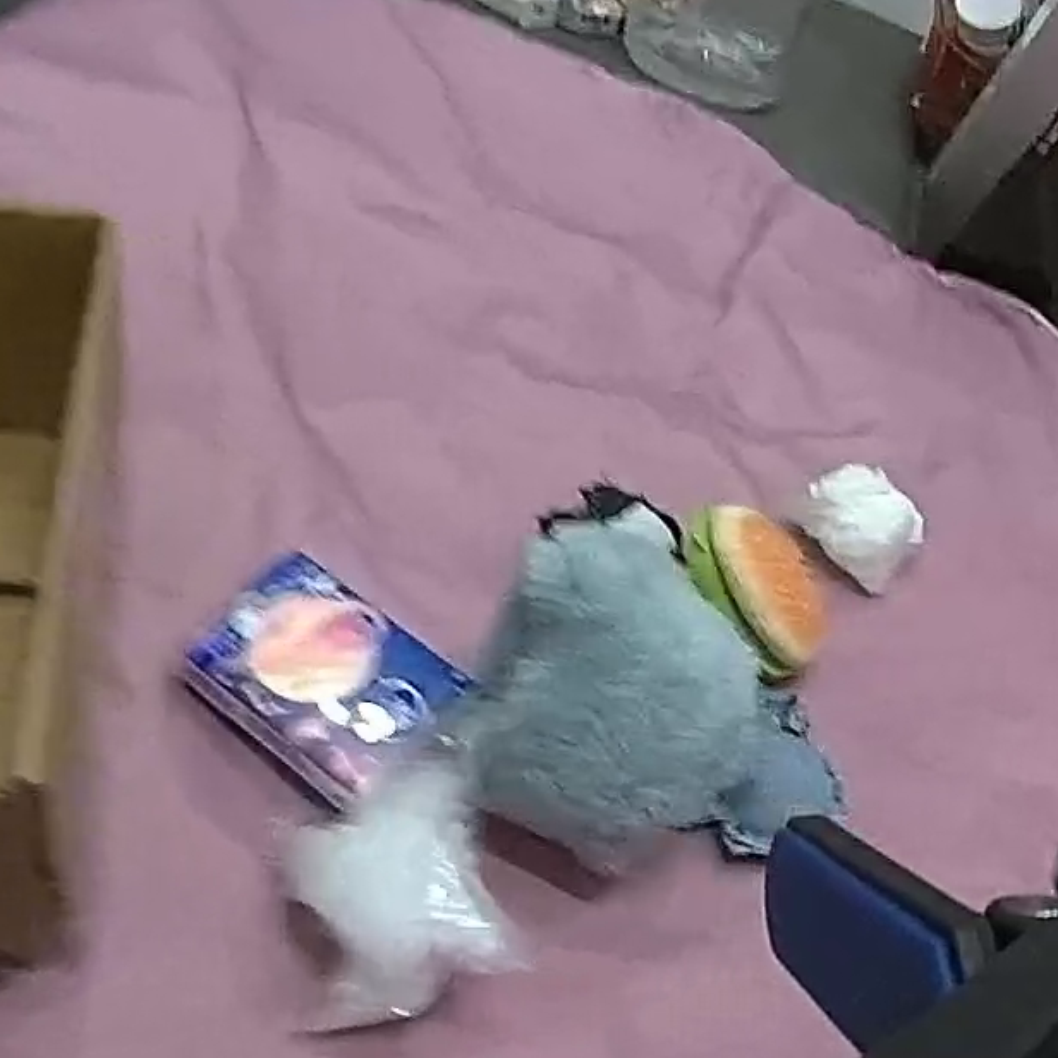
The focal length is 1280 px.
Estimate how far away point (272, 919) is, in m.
0.333
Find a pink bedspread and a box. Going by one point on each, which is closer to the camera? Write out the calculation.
Pink bedspread: at (437, 273), depth ≈ 53.8 cm
Box: at (303, 662), depth ≈ 36.9 cm
Compare the depths: 36.9 < 53.8
Closer to the camera: box
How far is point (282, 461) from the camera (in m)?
0.443
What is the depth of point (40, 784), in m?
0.245
